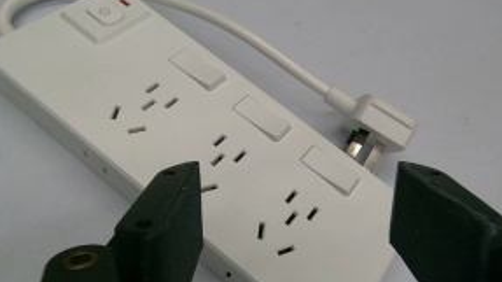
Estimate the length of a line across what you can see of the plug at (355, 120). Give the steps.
Actual size ≈ 5.0 cm
Endpoints: (325, 101), (400, 149)
Size in the image = √((400 - 325)² + (149 - 101)²) = 89 px
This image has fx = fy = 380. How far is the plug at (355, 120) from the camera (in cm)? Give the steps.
Depth = focal length · actual size / size in the image = 380 · 5.0 / 89 = 21.3 cm
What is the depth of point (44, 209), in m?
0.174
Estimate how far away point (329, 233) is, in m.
0.176
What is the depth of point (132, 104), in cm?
18.2
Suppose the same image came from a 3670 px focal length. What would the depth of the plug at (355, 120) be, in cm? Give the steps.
Depth = focal length · actual size / size in the image = 3670 · 5.0 / 89 = 206.2 cm
